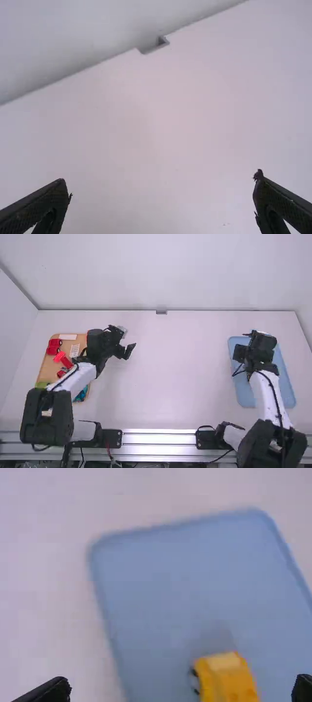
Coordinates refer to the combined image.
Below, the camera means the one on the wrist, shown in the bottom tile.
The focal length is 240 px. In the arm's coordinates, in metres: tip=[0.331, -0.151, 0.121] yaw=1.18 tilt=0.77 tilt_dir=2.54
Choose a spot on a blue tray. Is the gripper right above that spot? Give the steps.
Blue tray: at (169, 588)
Spot straight below the gripper: (153, 680)
Gap right in the picture ~ 0.016 m
Gap up in the picture ~ 0.105 m
Picture right, in the arm's axes = (cos(yaw), sin(yaw)) = (cos(1.18), sin(1.18)) = (0.381, 0.925)
Picture up, in the arm's axes = (-sin(yaw), cos(yaw)) = (-0.925, 0.381)
Move = gap right * picture right + gap up * picture up = 0.016 * (0.381, 0.925) + 0.105 * (-0.925, 0.381) = (-0.091, 0.055) m
Goal = tip + move = (0.331, -0.151) + (-0.091, 0.055) = (0.240, -0.096) m
Distance to move = sqrt((-0.091)**2 + 0.055**2) = 0.106 m
Lined up (within 0.02 m)? 0.106 >= 0.02, so no
